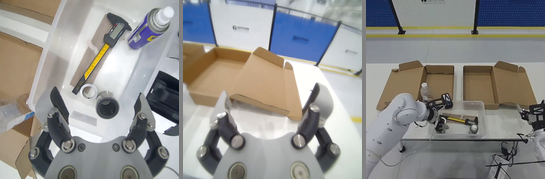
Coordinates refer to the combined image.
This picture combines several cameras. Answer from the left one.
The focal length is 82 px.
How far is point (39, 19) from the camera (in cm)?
20.7
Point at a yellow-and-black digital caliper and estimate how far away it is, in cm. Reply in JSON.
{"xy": [100, 56], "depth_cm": 21.5}
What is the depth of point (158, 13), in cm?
11.2
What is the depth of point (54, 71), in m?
0.173
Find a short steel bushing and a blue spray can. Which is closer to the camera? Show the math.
Short steel bushing: pixel (107, 106), depth ≈ 19.7 cm
Blue spray can: pixel (148, 30), depth ≈ 13.3 cm
Depths: 13.3 < 19.7
Answer: blue spray can
